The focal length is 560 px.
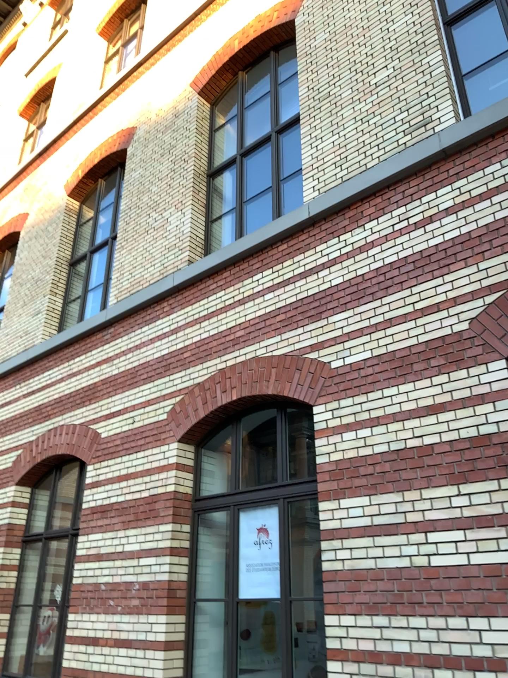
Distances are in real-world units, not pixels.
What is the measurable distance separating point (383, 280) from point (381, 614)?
2.47m

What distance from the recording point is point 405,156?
15.8 ft

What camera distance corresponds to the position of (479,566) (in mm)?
3412

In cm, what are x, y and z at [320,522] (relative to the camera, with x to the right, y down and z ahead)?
(51, 144, 426)

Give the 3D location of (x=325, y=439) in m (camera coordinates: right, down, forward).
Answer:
(0.58, 0.86, 4.49)

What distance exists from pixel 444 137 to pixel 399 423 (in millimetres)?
2374

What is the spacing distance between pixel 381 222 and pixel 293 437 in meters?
2.01

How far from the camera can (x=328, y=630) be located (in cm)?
399

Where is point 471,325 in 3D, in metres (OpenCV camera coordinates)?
(1.54, -0.04, 3.96)

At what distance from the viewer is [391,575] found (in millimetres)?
3756

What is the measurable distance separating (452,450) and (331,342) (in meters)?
1.40

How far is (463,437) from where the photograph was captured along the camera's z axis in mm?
3740

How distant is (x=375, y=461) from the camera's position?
4109 mm

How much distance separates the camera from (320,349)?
4.79 m

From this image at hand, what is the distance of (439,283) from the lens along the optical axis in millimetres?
4254

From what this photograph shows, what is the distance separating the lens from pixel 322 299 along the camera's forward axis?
4.94 m

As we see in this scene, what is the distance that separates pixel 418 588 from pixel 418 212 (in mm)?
2821
